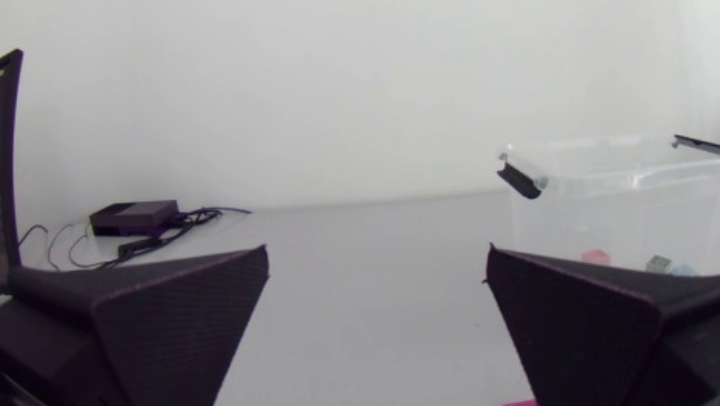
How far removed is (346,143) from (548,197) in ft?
1.85

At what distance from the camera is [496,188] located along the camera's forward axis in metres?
0.79

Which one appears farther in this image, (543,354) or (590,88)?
(590,88)

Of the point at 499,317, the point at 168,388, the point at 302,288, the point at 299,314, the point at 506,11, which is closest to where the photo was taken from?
the point at 168,388

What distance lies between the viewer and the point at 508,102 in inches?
28.67

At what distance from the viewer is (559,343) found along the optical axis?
0.06 m

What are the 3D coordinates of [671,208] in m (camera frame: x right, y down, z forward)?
(0.285, 0.015, 0.227)

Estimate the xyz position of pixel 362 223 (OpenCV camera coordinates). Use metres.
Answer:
(0.004, 0.041, 0.692)

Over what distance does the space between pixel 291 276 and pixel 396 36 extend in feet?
1.77

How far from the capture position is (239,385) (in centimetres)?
29.6

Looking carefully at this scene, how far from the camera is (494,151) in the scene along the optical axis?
767 millimetres

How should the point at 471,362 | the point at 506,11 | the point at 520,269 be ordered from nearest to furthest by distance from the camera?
the point at 520,269, the point at 471,362, the point at 506,11

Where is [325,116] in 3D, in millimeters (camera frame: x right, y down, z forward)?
(-78, -193, 759)

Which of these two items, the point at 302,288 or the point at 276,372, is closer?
the point at 276,372

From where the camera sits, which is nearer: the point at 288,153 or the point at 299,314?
the point at 299,314

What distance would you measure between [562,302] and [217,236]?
0.72 meters

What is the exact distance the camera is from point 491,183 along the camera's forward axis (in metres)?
0.79

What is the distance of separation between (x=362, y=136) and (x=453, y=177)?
0.761ft

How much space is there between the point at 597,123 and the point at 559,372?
35.59 inches

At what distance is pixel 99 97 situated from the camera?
2.494 ft

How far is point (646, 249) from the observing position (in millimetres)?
260

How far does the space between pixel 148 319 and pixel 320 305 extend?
391 millimetres

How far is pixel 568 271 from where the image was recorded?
0.06m
